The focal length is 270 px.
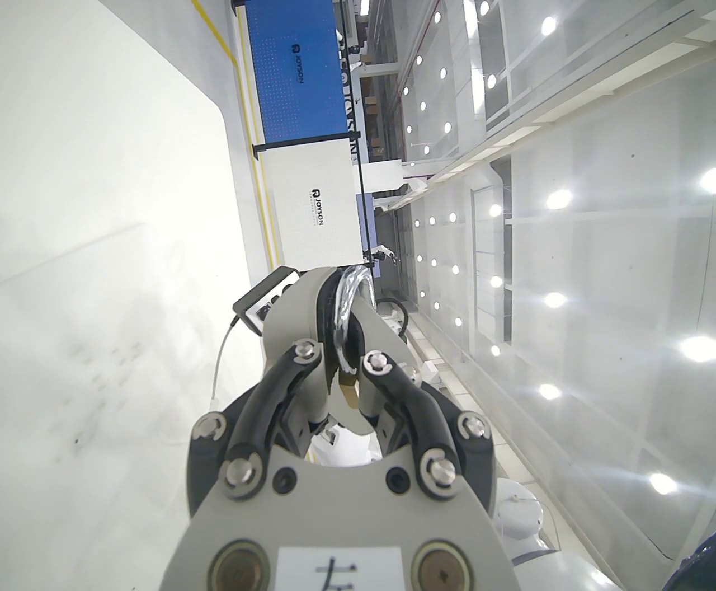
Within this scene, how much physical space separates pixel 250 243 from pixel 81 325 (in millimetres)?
2548

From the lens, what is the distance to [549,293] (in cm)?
368.1

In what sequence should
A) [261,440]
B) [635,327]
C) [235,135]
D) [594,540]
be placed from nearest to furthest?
[261,440] → [235,135] → [635,327] → [594,540]

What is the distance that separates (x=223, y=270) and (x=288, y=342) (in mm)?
441

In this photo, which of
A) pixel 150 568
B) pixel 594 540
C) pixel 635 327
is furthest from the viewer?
pixel 594 540

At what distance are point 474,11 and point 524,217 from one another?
3049 mm

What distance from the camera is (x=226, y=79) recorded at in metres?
2.17

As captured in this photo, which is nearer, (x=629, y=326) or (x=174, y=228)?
(x=174, y=228)

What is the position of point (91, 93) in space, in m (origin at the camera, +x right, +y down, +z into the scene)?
(-0.239, -0.189, 0.223)

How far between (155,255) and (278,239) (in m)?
2.94

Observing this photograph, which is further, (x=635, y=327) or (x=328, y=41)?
(x=635, y=327)

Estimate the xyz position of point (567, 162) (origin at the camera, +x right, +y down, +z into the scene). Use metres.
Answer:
(2.683, -1.631, 3.102)

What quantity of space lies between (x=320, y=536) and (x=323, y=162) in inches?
125.19

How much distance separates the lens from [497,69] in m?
3.52

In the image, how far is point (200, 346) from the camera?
38.9 centimetres

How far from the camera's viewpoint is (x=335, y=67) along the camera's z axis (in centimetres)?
259.1

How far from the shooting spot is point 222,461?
6.5 centimetres

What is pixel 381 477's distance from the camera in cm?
6.0

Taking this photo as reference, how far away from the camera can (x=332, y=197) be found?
2948mm

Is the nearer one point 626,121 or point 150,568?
point 150,568

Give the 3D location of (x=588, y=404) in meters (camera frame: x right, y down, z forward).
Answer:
(3.206, 1.446, 3.365)

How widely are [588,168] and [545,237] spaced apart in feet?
3.14

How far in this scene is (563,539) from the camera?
11.161 ft
